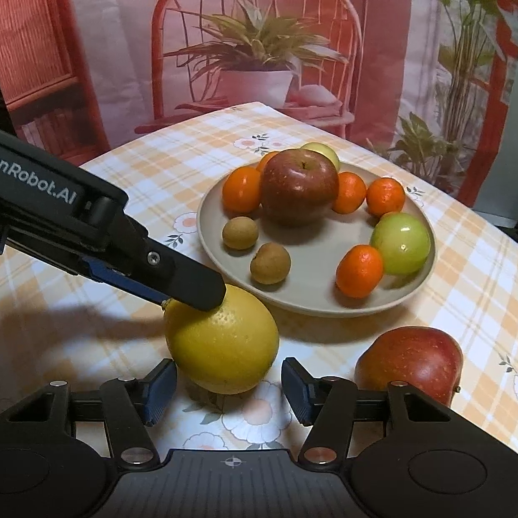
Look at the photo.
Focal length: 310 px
With two side-by-side cameras at this spot, which would have the smaller pixel offset between views: the lemon or the green fruit @ 402,240? -> the green fruit
Would a line sliding down from the top of the photo reach the lemon before the red apple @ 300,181? -> no
To stretch a string straight from the camera to one object, which needs the longer string, the red apple or the lemon? -> the red apple
Switching this landscape shot to portrait by rotating it 90 degrees to the left, is the lemon below or above the green fruit @ 402,240? -> below
Setting something down next to the red apple but not between the red apple and the green fruit @ 402,240, which side of the red apple should it go, left or right? -> left
